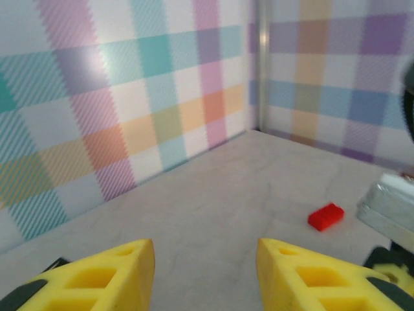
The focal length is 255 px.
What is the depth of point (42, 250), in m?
0.488
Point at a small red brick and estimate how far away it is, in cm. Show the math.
Location: (324, 217)
Opposite edges: (320, 208), (331, 226)
Apparent size = √((331 - 320)² + (226 - 208)²) = 21 px
Physical size ≈ 3.7 cm
Distance = focal length × physical size / apparent size = 255 × 3.7 / 21 = 44.9 cm
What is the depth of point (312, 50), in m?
0.726
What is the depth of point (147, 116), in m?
0.642
